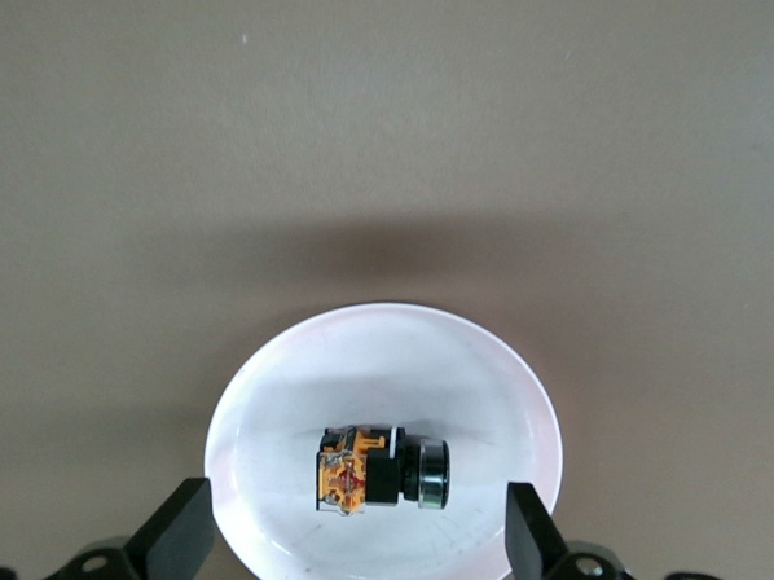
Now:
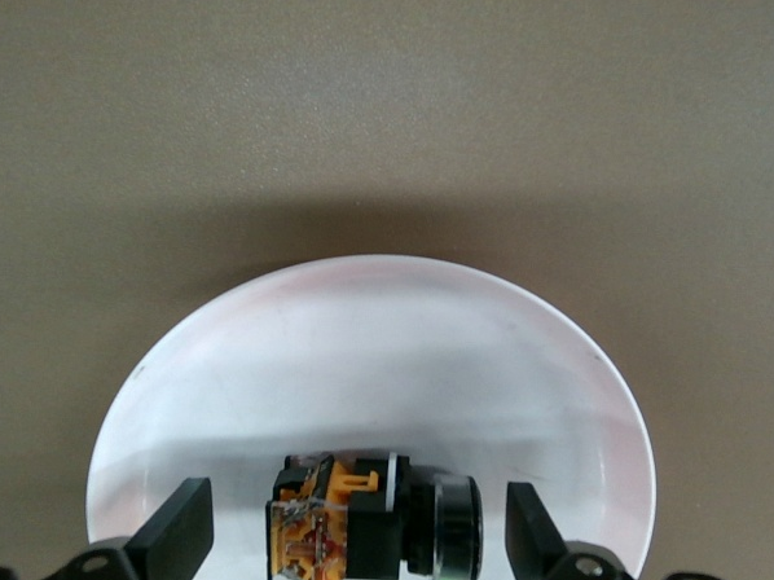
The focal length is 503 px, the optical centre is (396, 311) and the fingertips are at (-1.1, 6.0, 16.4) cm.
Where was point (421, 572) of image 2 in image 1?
[411, 499]
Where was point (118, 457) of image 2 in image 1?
[222, 426]
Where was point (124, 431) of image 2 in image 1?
[227, 410]
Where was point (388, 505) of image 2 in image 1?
[391, 455]
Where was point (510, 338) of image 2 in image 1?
[469, 351]
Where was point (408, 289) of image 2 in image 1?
[404, 322]
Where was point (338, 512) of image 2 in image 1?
[360, 458]
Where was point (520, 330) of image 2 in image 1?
[476, 346]
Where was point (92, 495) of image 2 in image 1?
[208, 448]
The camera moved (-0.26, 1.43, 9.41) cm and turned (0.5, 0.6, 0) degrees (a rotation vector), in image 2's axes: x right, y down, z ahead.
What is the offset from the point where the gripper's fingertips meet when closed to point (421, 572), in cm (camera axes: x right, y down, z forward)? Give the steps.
Match in image 1: (411, 499)
Lens distortion: small
With the camera's turn undone = (411, 499) rotated by (-0.5, -0.6, 0) degrees = (406, 504)
Disparity in y = 504 - 572 = -68 px
Pixels from centre = 504 - 311 = 193 px
Depth = (focal length * move down - pixels from centre * move ahead) / disparity = (503 * 1.43 - 193 * 9.41) / (-68) = (719.29 - 1816.13) / (-68) = -1096.84 / (-68) = 16.1 cm
Right of the camera = (x - centre x) * depth / focal length = (421 - 396) * 16.1 / 503 = 0.8 cm
Down from the camera = (y - centre y) * depth / focal length = (572 - 311) * 16.1 / 503 = 8.4 cm
Offset = (right, down, depth) - fingertips = (0.8, 8.4, 16.1) - (-1.1, 6.0, 16.4) = (1.9, 2.4, -0.3) cm
Between the fingers? no
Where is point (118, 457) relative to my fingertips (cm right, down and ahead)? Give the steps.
Match in image 1: (222, 426)
Lens distortion: small
With the camera's turn undone = (222, 426) rotated by (-0.5, -0.6, 0) degrees = (216, 431)
Disparity in x = 216 - 118 = 98 px
Pixels from centre = 216 - 396 = -180 px
Depth = (focal length * move right - pixels from centre * move ahead) / disparity = (503 * (-0.26) - (-180) * 9.41) / 98 = (-130.78 - (-1693.8)) / 98 = 1563.02 / 98 = 15.9 cm
Right of the camera = (x - centre x) * depth / focal length = (118 - 396) * 15.9 / 503 = -8.8 cm
Down from the camera = (y - centre y) * depth / focal length = (457 - 311) * 15.9 / 503 = 4.6 cm
Offset = (right, down, depth) - fingertips = (-8.8, 4.6, 15.9) - (-1.1, 6.0, 16.4) = (-7.7, -1.4, -0.5) cm
Between the fingers? no
